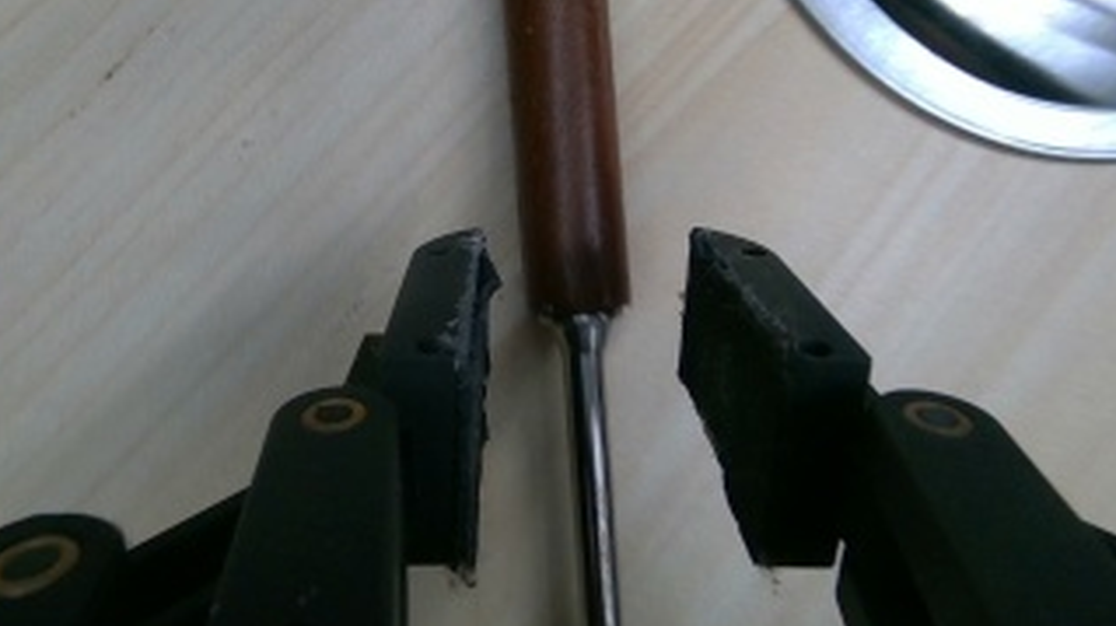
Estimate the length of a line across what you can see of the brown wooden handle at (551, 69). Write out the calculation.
Actual size ≈ 1.7 cm
Endpoints: (513, 72), (610, 65)
Size in pixels = sqrt((610 - 513)^2 + (72 - 65)^2) = 97 px
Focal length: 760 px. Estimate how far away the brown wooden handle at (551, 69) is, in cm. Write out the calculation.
Distance from the camera = focal length * actual size / size in pixels = 760 * 1.7 / 97 = 13.3 cm
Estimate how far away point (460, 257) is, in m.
0.093
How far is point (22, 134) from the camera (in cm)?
13.1
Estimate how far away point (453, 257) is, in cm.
9.4
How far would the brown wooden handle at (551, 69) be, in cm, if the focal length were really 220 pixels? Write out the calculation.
Distance from the camera = focal length * actual size / size in pixels = 220 * 1.7 / 97 = 3.9 cm
